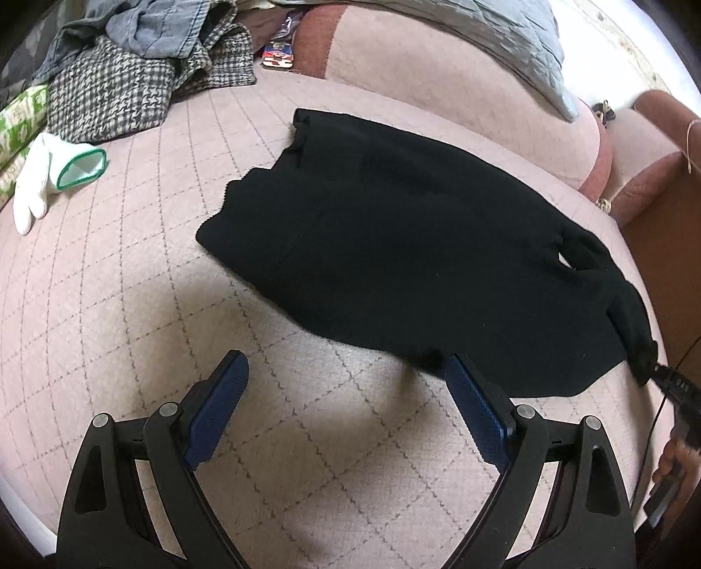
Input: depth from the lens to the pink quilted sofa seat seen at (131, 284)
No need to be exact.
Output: 0.12 m
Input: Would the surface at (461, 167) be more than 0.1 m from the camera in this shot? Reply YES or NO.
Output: YES
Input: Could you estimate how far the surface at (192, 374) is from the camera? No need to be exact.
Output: 0.11 m
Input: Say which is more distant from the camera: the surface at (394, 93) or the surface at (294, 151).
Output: The surface at (394, 93)
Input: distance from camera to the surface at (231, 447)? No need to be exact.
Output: 0.10 m
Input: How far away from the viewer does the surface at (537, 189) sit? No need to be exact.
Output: 0.32 m
